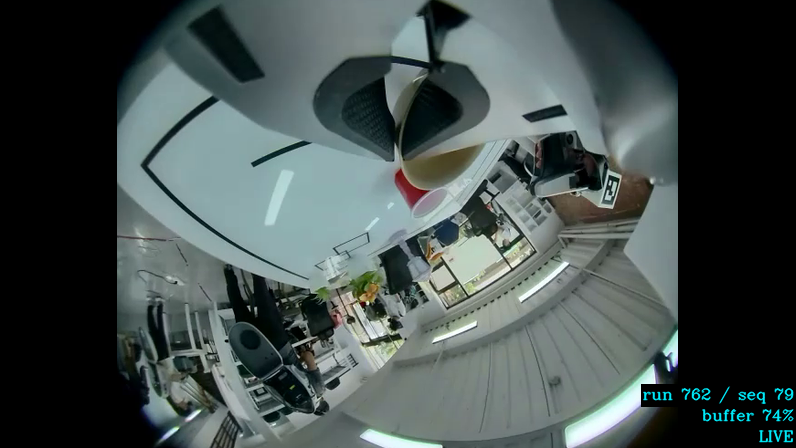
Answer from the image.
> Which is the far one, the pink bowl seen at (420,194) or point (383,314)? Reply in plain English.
Checking the pink bowl seen at (420,194) against point (383,314), the farther from the camera turns out to be point (383,314).
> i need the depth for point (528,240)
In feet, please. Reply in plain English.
Looking through the camera, point (528,240) is about 9.6ft away.
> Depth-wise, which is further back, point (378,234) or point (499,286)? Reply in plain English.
Depth comparison of point (378,234) and point (499,286): the farther is point (499,286).
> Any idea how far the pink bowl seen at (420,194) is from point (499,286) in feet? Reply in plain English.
Between the pink bowl seen at (420,194) and point (499,286), the distance is 15.2ft.
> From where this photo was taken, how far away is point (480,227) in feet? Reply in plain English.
The distance between the lens and point (480,227) is 7.0ft.
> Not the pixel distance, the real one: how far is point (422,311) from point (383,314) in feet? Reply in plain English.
Between point (422,311) and point (383,314), the distance is 4.7ft.
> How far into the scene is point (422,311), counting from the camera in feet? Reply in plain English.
Point (422,311) is at a depth of 13.8ft.
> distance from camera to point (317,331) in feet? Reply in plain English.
The distance from the camera to point (317,331) is 6.3ft.
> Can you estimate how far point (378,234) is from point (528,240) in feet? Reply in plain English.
The Euclidean distance from point (528,240) to point (378,234) measures 14.6ft.
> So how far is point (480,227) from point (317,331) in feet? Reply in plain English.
The distance from point (480,227) to point (317,331) is 11.3ft.
